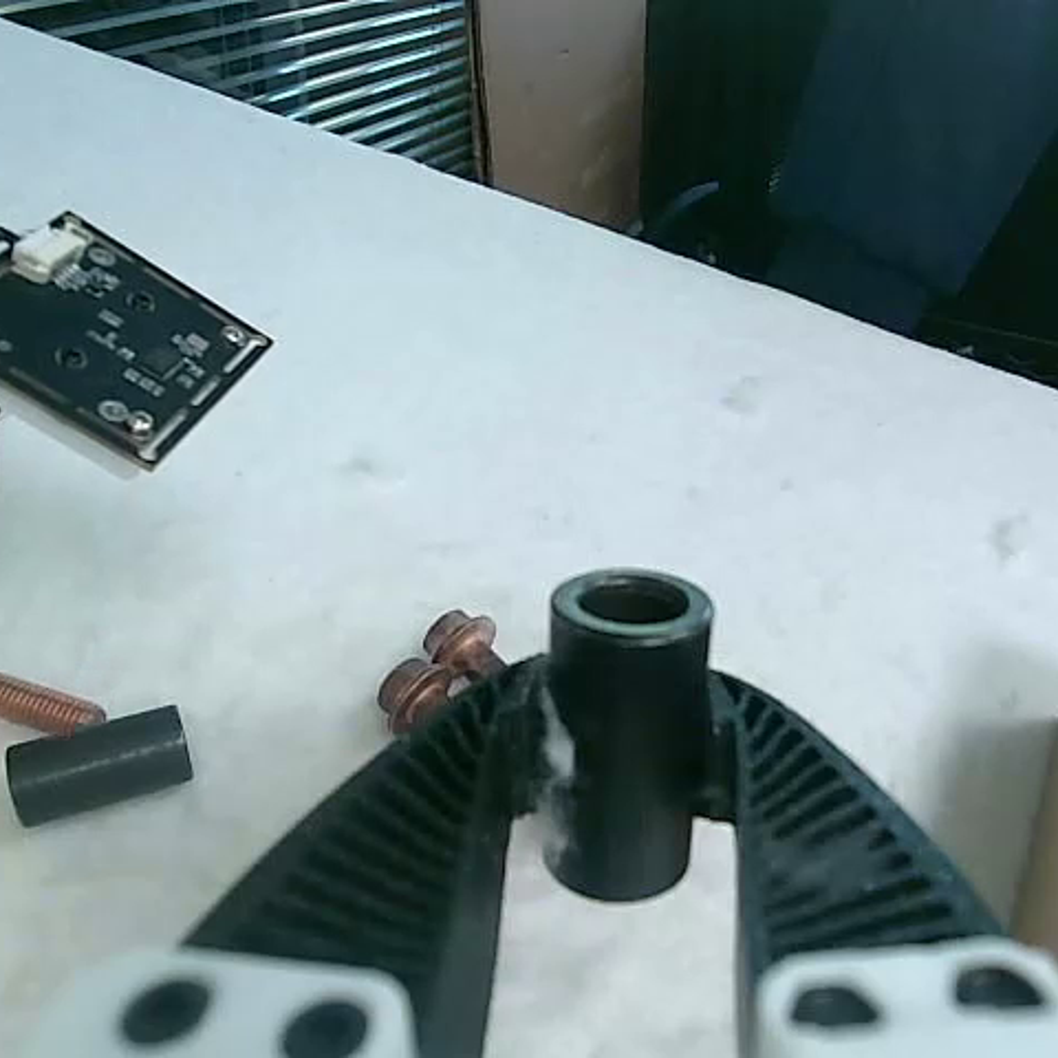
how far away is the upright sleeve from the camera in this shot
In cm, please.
11.8
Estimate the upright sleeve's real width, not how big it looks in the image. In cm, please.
2.1
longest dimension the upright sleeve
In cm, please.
4.3
